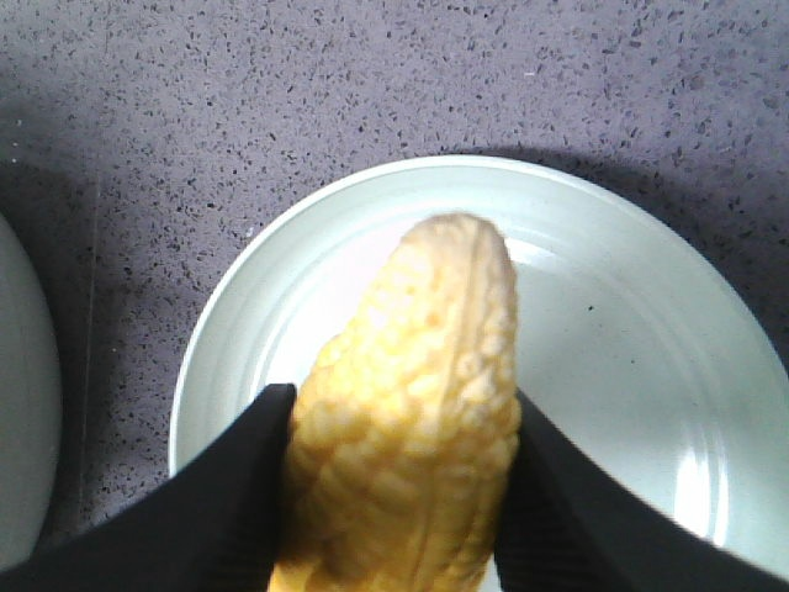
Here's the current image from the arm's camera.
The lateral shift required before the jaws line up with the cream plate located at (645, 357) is 74 millimetres right.
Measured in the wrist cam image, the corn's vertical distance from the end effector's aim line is 19 millimetres up.
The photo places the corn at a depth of 91 millimetres.
